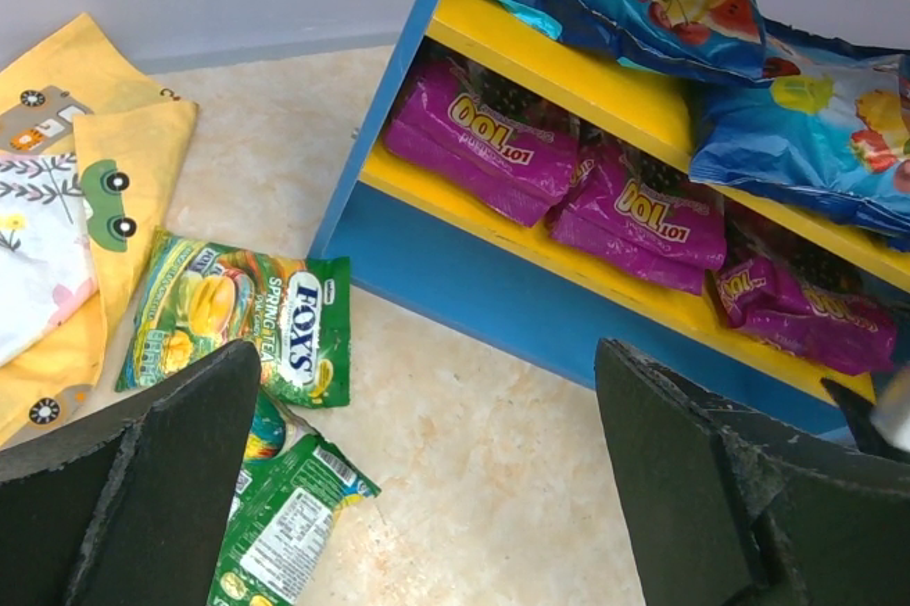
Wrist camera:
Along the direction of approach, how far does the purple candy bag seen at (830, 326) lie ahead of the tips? around 187 mm
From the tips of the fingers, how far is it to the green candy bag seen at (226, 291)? around 354 mm
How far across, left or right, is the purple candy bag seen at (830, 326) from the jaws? right 313 mm
